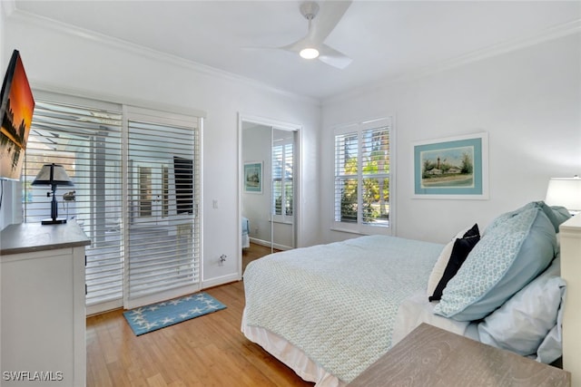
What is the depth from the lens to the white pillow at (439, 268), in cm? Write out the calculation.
Edge pixels: (455, 237), (427, 297)
Actual size across the view ≈ 36.3 cm
Size in pixels = sqrt((455 - 427)^2 + (297 - 237)^2) = 66 px
Focal length ≈ 280 px
Distance from the camera = focal length * actual size / size in pixels = 280 * 36.3 / 66 = 154.0 cm
